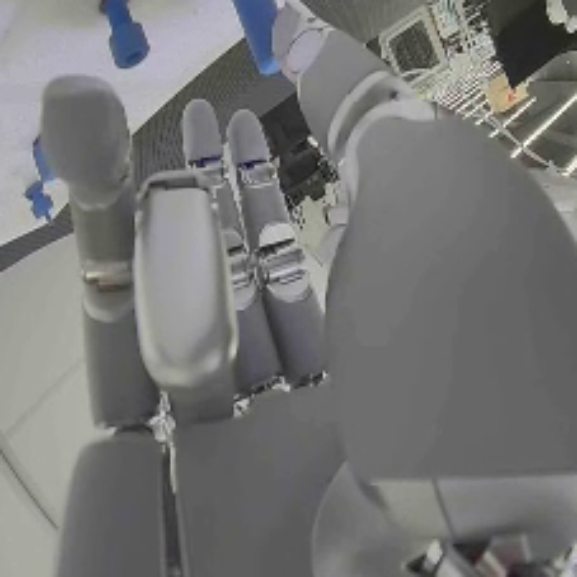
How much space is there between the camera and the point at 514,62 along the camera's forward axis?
7.043ft

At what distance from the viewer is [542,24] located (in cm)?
203.4

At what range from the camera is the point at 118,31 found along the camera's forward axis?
3.68 inches

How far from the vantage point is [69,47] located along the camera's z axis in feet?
0.343

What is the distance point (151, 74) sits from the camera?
179 millimetres

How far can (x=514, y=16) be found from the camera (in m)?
2.016

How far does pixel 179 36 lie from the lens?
0.155m
